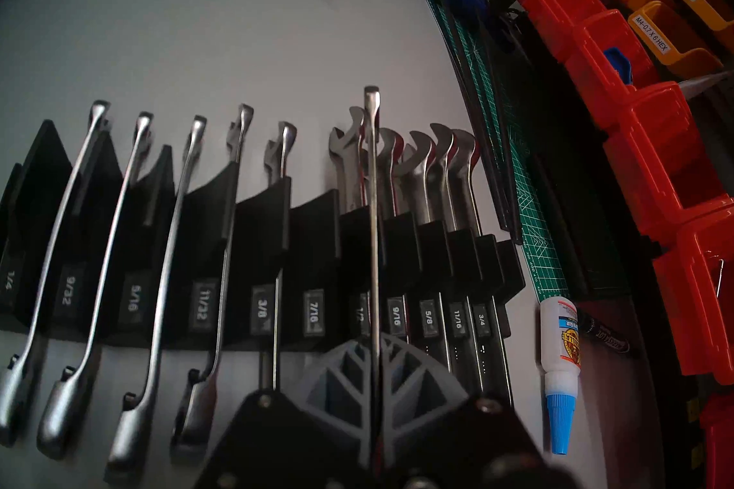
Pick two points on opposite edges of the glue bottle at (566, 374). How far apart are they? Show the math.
Real size ≈ 2.3 cm
Endpoints: (544, 376), (579, 374)
Size in the image = √((579 − 544)² + (376 − 374)²) = 35 px
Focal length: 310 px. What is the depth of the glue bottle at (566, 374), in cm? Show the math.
Depth = focal length × real size / size in the image = 310 × 2.3 / 35 = 20.4 cm
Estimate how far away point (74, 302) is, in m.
0.073
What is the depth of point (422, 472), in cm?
5.4
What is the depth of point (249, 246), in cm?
10.2
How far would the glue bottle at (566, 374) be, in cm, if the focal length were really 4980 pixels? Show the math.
Depth = focal length × real size / size in the image = 4980 × 2.3 / 35 = 327.3 cm
